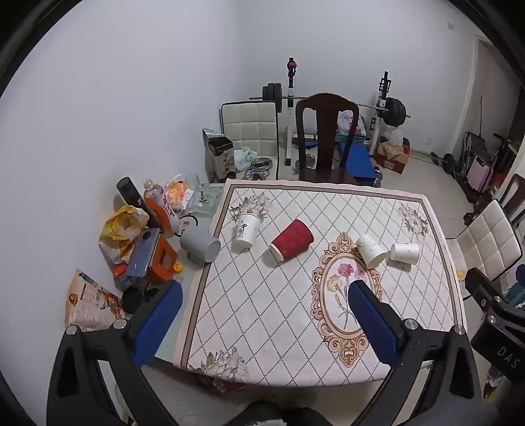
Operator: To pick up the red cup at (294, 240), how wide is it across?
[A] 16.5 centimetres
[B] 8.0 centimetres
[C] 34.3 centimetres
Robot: B
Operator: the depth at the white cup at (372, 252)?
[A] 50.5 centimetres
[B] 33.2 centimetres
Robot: A
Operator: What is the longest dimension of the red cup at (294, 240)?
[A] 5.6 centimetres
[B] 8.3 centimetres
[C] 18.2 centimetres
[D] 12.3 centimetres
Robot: D
